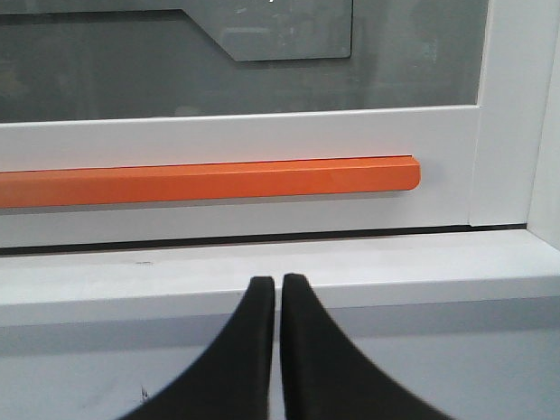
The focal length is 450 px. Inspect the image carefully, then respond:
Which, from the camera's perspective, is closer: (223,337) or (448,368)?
(223,337)

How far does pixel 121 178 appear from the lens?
1.099 feet

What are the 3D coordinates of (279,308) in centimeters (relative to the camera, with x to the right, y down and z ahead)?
(0.0, 6.2, 28.3)

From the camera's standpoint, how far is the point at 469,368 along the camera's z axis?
0.377m

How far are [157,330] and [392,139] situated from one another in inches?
9.39

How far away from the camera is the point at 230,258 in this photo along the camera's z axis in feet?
1.187

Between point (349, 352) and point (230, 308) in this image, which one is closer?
point (349, 352)

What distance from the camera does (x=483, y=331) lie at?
0.365 m

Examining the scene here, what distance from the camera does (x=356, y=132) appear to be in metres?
0.358

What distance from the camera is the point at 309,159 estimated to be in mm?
364

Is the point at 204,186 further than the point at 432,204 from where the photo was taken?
No

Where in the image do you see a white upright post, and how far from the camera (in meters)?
[503,104], 0.353 meters

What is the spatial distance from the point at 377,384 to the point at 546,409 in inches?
15.85

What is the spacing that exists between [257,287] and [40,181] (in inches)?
11.16

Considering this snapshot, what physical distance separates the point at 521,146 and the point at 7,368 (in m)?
0.444

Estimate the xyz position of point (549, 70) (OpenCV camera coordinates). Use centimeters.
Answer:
(20.8, -10.8, 34.5)

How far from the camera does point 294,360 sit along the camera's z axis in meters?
0.084

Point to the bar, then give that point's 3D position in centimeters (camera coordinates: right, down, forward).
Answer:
(200, 182), at (-6.0, -2.2, 34.1)

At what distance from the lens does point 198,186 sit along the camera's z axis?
342 millimetres
